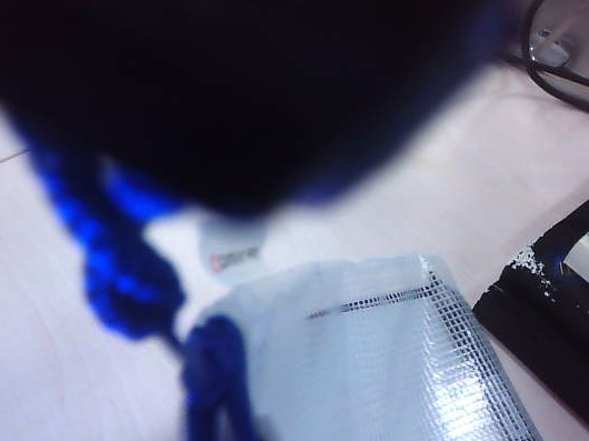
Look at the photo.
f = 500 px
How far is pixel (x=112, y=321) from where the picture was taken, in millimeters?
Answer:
about 315 mm
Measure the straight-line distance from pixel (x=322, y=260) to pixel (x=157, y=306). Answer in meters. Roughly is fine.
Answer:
about 0.11 m
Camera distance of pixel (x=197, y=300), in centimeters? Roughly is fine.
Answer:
about 32 cm
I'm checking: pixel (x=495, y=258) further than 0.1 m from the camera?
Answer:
yes
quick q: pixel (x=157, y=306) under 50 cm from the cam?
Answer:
yes
